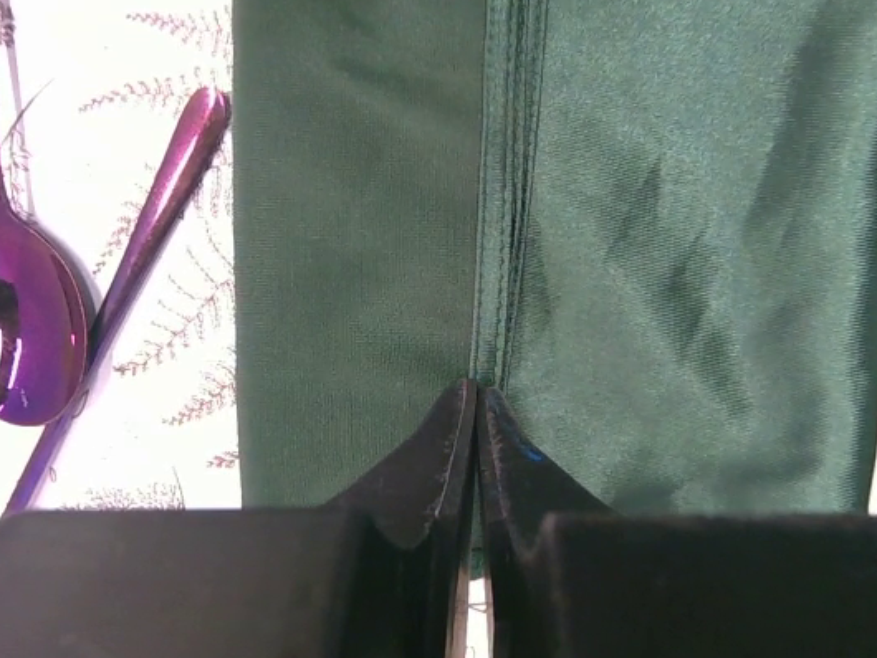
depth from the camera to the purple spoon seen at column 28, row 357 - 169 mm.
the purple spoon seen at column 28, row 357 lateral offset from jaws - Left 118 mm.
